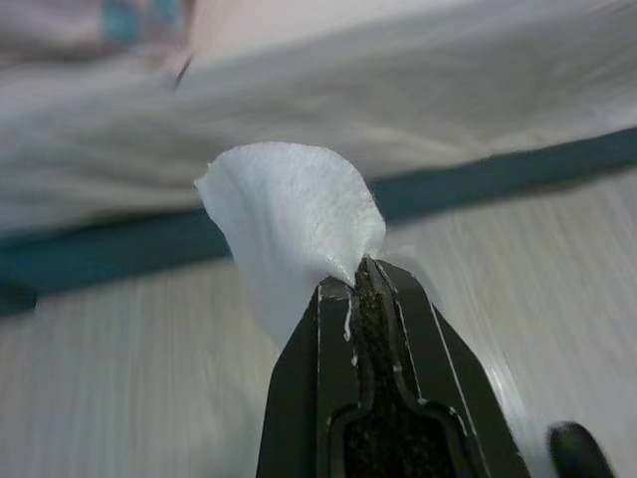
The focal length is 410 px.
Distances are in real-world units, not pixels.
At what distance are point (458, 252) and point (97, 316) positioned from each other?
0.716 meters

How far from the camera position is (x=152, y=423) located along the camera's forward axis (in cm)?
69.1

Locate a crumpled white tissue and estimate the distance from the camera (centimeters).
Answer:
(290,215), 11.1 centimeters

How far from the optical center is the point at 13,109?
0.412 meters

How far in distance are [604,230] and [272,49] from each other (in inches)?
26.97

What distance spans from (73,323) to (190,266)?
0.264m

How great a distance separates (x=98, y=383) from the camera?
0.745 meters

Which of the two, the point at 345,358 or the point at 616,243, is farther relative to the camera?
the point at 616,243

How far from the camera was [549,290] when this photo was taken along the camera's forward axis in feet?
2.274

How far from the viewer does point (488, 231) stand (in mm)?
755

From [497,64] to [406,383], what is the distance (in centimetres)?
45.6

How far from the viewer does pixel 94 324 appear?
0.803 metres

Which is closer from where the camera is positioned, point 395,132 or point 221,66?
point 221,66

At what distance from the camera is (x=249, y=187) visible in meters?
0.131

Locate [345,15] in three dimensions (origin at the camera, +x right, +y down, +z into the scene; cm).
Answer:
(2.4, -22.1, 39.5)

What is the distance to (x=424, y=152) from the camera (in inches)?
20.67

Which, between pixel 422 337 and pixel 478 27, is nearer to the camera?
pixel 422 337

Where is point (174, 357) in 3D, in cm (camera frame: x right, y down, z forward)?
(-26.8, 21.1, 73.7)
